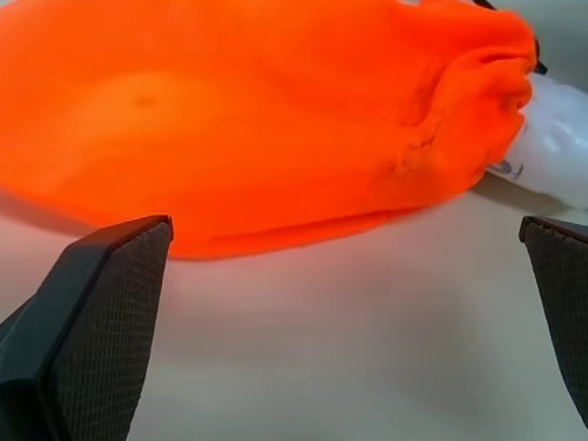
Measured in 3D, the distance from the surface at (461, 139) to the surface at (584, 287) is 2.3 in.
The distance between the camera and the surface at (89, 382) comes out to 2.7 in.
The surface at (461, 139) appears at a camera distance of 5.2 in.
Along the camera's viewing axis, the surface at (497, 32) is 5.9 in out.
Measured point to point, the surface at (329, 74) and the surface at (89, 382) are 4.8 in apart.
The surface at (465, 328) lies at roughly 4.9 in from the camera.
